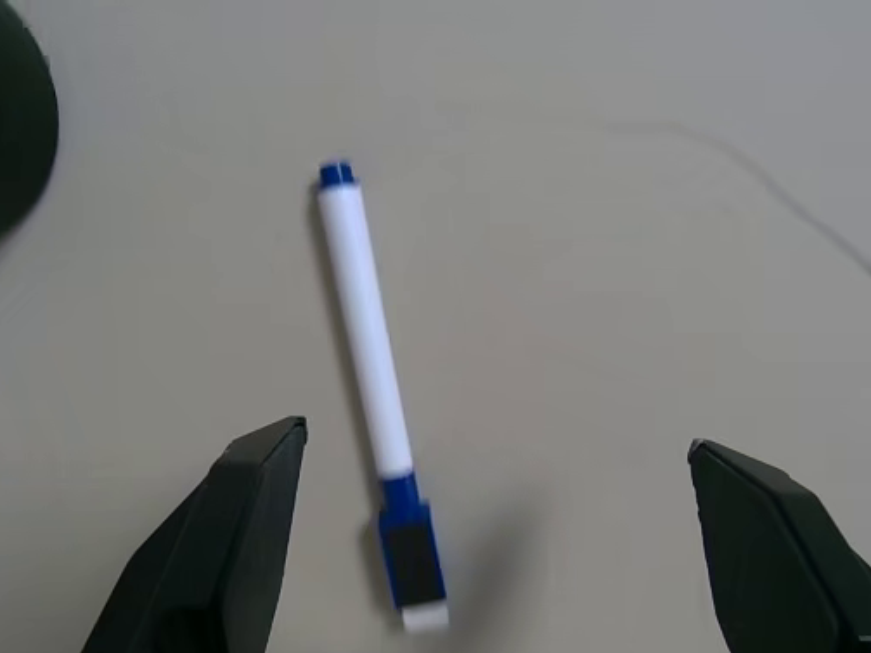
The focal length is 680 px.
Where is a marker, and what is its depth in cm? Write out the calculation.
Position in the image: (409, 546)
Endpoints: (337, 162), (425, 630)
Size in the image = sqrt((425 - 337)^2 + (630 - 162)^2) = 476 px
Physical size: about 11.7 cm
Depth = focal length * physical size / size in the image = 680 * 11.7 / 476 = 16.7 cm
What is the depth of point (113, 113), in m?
0.153
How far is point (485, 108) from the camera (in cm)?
15.7
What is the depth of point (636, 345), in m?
0.168
